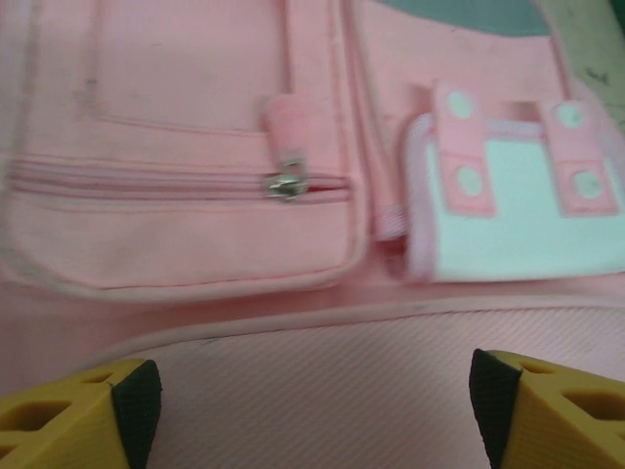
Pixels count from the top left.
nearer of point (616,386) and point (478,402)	point (616,386)
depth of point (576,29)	389 mm
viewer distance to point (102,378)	81 mm
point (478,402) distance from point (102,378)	86 mm
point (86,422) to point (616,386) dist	97 mm
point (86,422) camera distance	66 mm
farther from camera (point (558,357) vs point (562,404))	point (558,357)
